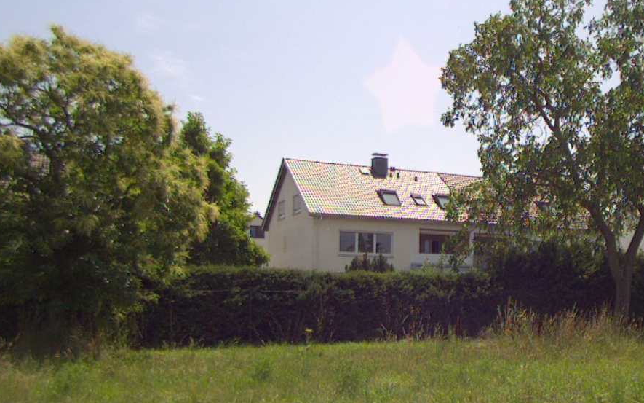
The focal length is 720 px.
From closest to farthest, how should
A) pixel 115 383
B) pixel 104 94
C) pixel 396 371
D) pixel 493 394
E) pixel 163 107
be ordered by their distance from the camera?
pixel 493 394 < pixel 115 383 < pixel 396 371 < pixel 104 94 < pixel 163 107

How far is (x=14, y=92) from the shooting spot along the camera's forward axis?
495 inches

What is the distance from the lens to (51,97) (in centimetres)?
1289

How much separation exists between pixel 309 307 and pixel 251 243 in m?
6.15

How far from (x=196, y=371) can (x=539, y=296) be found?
13.9m

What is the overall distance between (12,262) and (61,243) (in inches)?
54.8

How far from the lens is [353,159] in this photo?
2174 inches

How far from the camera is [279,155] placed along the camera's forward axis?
53488 mm

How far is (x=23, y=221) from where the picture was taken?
12472 mm

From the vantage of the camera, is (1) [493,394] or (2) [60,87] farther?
(2) [60,87]

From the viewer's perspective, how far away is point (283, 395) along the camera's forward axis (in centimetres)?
843

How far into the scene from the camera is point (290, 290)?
59.3ft

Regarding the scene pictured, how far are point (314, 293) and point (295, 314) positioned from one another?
73cm

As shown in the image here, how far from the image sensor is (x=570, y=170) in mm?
18778

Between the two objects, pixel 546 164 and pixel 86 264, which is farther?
pixel 546 164

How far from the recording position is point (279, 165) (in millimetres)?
54132

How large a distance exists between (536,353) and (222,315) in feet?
26.4

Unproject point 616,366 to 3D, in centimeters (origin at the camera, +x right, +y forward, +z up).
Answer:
(439, 1006, -234)

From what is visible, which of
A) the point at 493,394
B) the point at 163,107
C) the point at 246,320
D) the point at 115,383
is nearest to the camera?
the point at 493,394

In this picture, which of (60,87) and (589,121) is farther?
(589,121)

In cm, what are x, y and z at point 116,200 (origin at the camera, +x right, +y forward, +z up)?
(-385, 1444, -2)

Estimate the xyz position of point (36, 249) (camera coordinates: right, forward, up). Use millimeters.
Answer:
(-4799, 13066, -823)

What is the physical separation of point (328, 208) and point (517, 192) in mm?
29617
